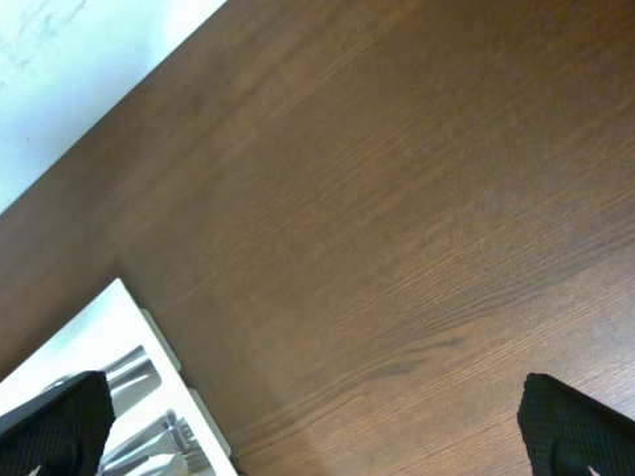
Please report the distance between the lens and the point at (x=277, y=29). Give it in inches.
17.4
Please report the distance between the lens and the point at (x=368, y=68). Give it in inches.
16.2
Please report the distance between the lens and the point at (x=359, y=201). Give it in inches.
16.1
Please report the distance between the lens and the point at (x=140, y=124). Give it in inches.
19.3
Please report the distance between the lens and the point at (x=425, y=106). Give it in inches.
15.5
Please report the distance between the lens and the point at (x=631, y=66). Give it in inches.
13.6
